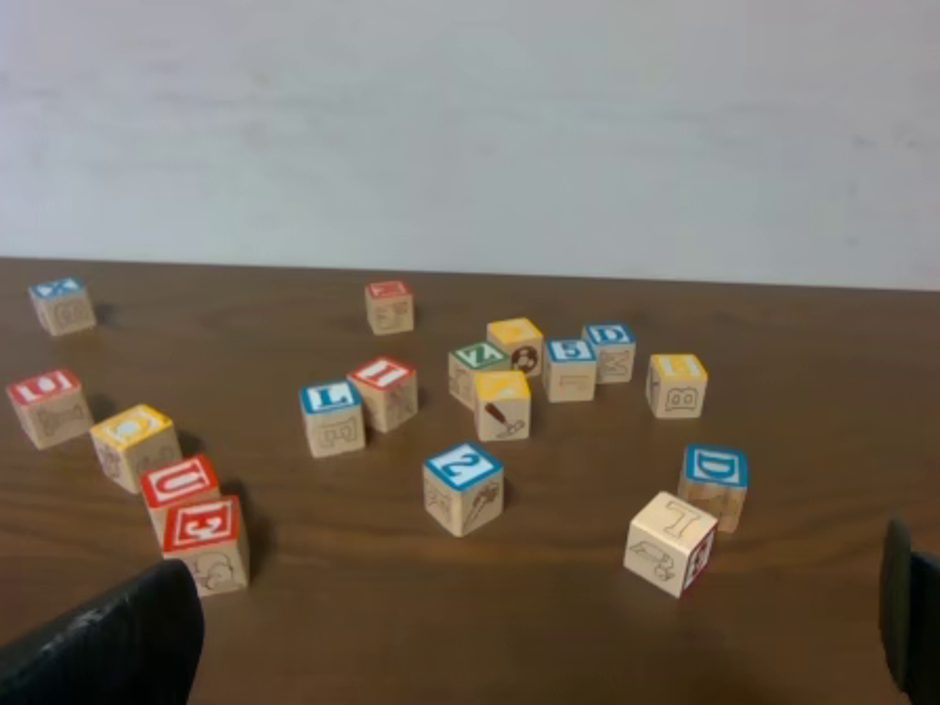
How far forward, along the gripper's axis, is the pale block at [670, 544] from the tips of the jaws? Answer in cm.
17.3
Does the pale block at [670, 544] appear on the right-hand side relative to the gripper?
yes
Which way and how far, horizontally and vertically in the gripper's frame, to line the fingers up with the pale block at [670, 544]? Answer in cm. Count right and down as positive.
[5.9, 12.3]
